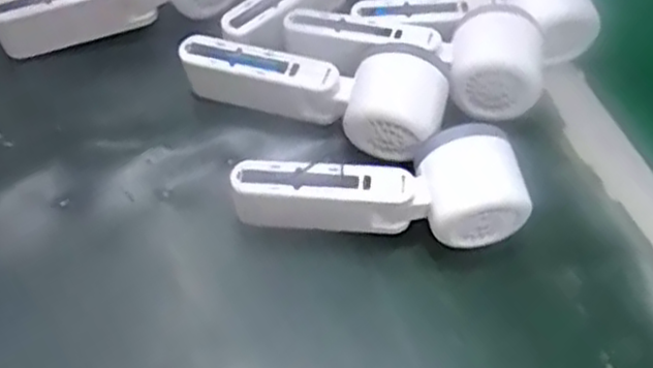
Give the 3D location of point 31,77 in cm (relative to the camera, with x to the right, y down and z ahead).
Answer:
(-19.6, -7.1, 50.2)

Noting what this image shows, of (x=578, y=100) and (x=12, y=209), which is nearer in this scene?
(x=12, y=209)

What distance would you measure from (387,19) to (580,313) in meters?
0.217

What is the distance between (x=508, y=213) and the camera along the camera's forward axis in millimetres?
420

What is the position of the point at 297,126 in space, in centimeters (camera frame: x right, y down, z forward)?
(-1.9, -3.6, 47.4)

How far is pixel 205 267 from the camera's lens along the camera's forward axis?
0.432 metres

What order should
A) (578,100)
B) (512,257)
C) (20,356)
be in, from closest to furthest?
(20,356) → (512,257) → (578,100)

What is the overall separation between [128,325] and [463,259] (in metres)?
0.194

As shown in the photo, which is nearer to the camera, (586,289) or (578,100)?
(586,289)

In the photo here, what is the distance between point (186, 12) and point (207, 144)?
9.9 cm

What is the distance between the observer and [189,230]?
0.439 m

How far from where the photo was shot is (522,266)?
17.47 inches

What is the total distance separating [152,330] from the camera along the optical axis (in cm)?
41.1

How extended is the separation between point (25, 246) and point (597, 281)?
326 mm

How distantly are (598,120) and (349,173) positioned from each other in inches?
7.28

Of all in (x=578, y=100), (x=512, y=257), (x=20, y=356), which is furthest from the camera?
(x=578, y=100)

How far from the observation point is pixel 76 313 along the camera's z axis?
1.341ft

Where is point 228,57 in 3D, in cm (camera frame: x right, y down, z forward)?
(-6.0, -7.7, 45.9)

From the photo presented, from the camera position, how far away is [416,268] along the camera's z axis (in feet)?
1.448

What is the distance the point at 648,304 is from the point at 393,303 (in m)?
0.147

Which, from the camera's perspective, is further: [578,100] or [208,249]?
[578,100]

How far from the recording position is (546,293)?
0.435 metres

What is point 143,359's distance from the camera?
401 millimetres
